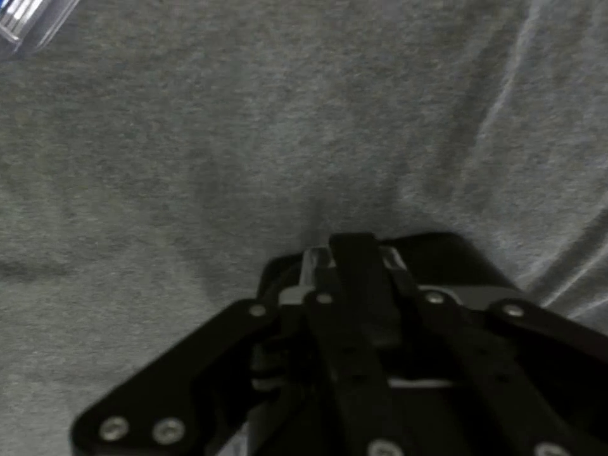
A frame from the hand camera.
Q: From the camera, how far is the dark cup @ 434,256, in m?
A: 0.259 m or so.
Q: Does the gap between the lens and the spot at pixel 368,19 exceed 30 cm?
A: No
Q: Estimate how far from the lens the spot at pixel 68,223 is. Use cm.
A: About 26.6 cm.
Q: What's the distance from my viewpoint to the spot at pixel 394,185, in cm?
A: Maybe 27.2 cm.
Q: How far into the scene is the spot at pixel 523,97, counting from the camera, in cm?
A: Approximately 25.2 cm.
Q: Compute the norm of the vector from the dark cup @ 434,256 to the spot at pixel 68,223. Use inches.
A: It's about 8.3 in.
